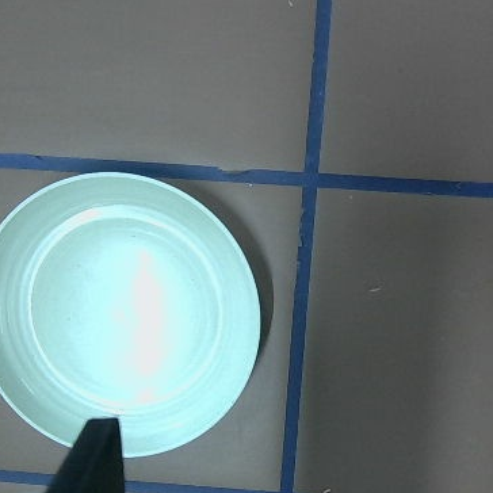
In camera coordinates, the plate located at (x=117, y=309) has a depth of 17.5 inches.
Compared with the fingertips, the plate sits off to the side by 4.8 inches to the left.
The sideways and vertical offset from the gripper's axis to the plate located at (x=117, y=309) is 4.8 inches to the left and 1.7 inches down.
